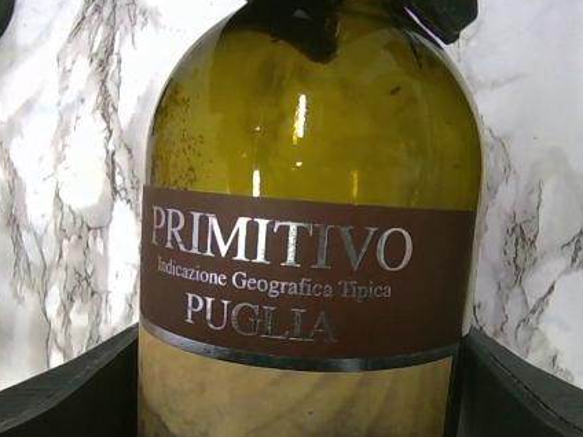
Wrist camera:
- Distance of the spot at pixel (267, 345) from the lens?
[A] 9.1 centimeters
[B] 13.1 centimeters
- A
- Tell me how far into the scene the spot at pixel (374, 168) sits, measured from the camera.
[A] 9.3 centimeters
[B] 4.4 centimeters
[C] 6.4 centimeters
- A
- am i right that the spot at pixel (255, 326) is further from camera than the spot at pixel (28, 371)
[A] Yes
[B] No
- B
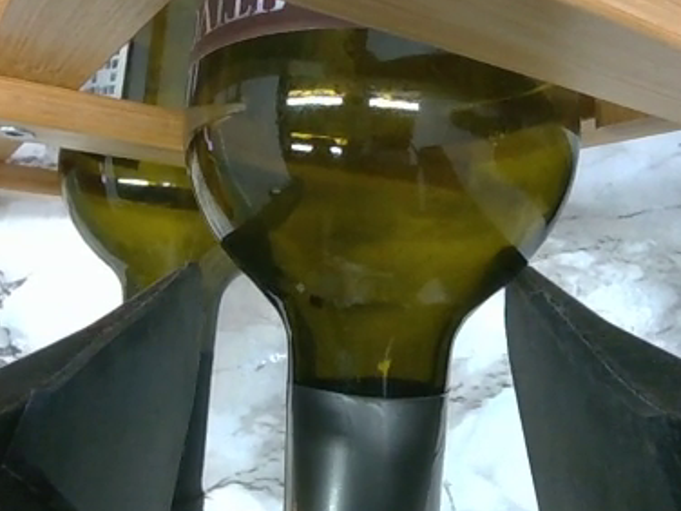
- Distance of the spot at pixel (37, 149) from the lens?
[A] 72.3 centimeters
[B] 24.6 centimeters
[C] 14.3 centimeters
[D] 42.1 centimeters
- B
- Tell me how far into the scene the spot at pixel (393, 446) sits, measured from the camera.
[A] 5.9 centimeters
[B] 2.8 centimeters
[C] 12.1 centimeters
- C
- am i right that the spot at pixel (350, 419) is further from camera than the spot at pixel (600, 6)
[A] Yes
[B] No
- A
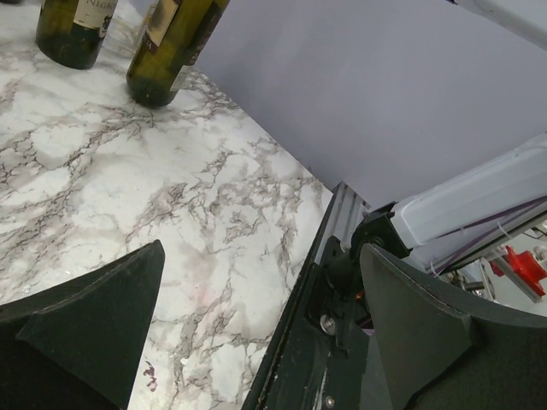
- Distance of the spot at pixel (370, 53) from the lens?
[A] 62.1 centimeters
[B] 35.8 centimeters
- A
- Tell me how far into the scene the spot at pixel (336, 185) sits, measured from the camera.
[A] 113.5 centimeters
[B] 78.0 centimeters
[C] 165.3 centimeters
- B
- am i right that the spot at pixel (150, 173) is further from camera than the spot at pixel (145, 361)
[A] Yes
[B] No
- A
